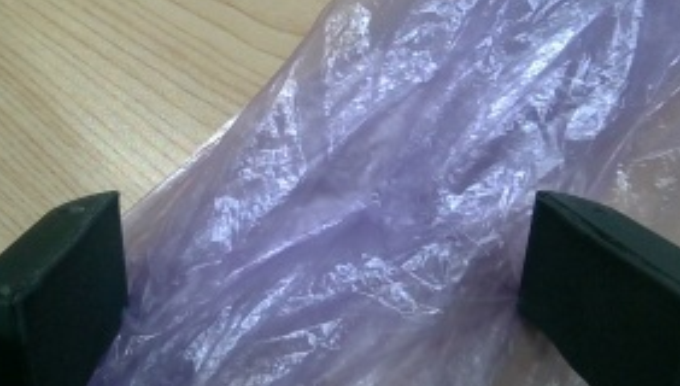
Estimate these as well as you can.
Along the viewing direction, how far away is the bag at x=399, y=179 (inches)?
4.5 inches

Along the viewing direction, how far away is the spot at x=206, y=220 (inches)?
4.2 inches

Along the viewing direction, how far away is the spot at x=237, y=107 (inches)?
4.8 inches

